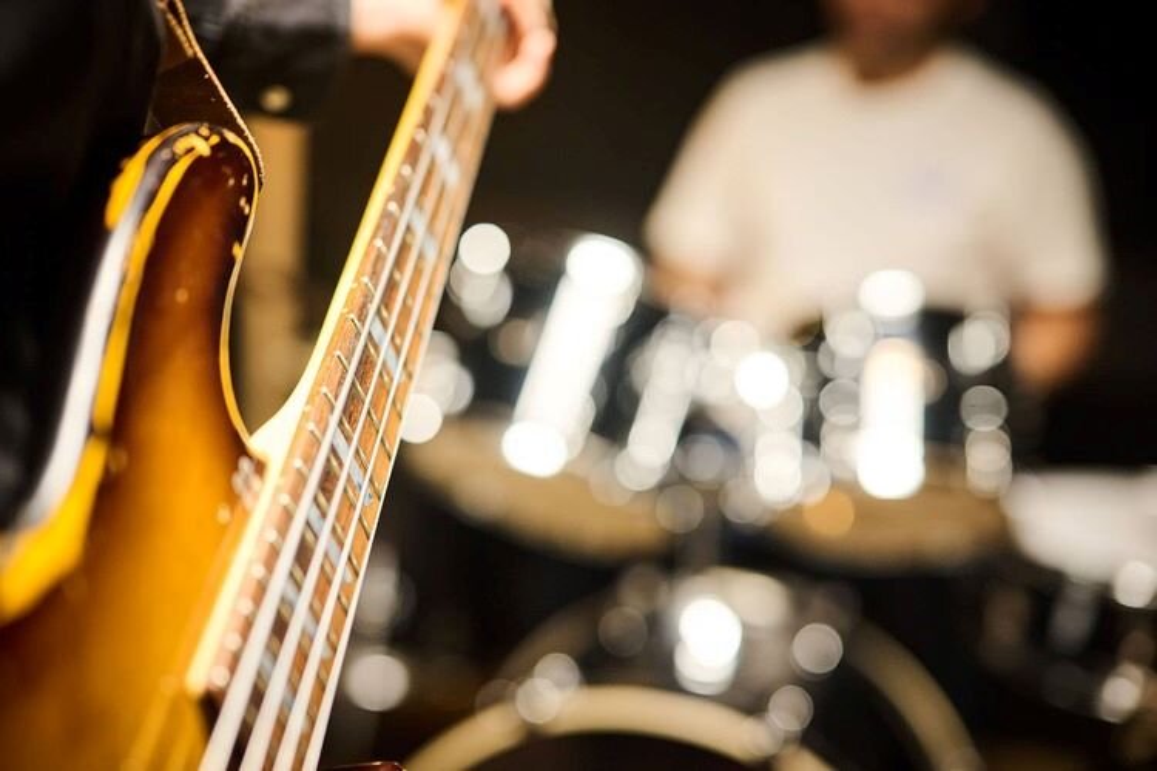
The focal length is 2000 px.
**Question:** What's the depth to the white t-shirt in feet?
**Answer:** Depth: 7.6 ft.

